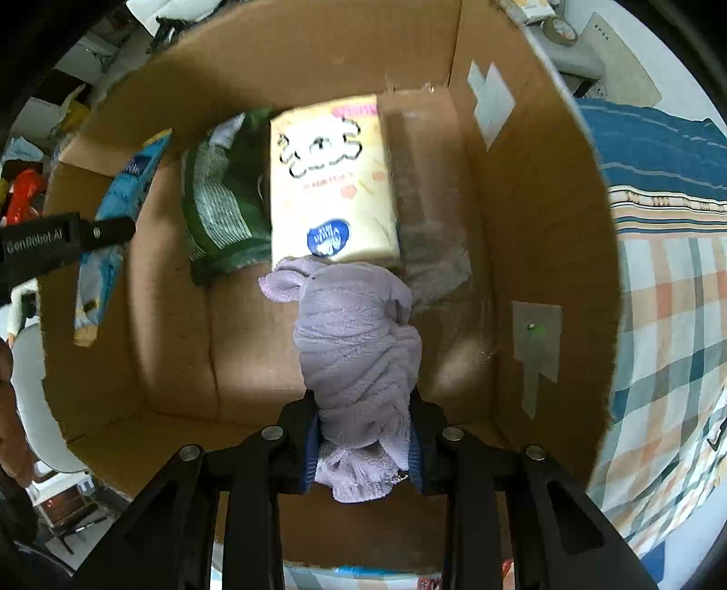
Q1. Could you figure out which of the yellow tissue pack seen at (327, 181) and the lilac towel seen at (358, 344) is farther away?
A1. The yellow tissue pack

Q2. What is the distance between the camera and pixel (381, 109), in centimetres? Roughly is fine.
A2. ~16 cm

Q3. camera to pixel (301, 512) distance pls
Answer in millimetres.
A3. ~98 mm

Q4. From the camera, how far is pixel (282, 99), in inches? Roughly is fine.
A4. ~6 in

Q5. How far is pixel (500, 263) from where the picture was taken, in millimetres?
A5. ~136 mm

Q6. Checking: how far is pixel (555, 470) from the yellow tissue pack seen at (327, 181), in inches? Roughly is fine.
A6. ~5 in

